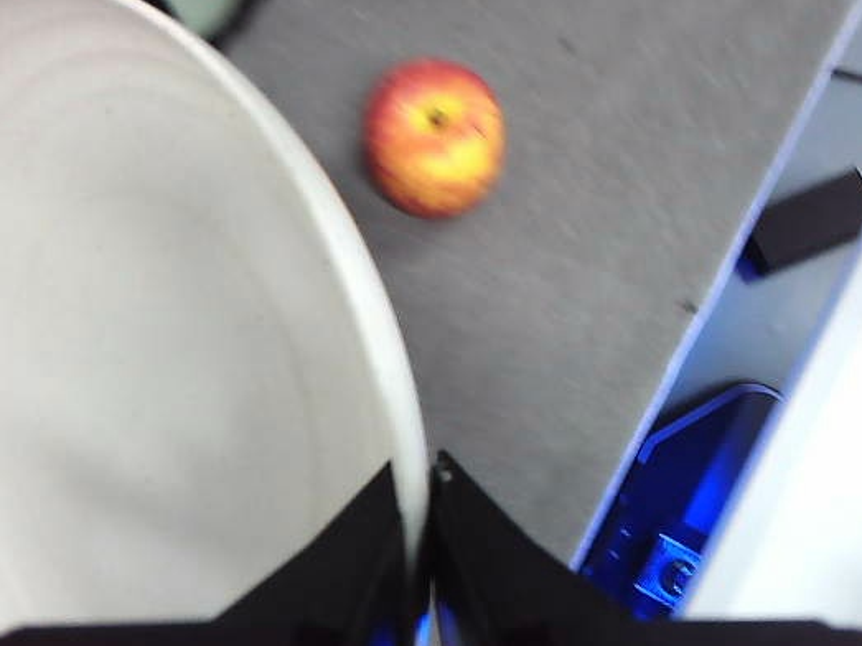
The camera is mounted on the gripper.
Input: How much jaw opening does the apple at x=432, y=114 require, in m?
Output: 0.066m
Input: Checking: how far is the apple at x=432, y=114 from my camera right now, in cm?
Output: 34.6cm
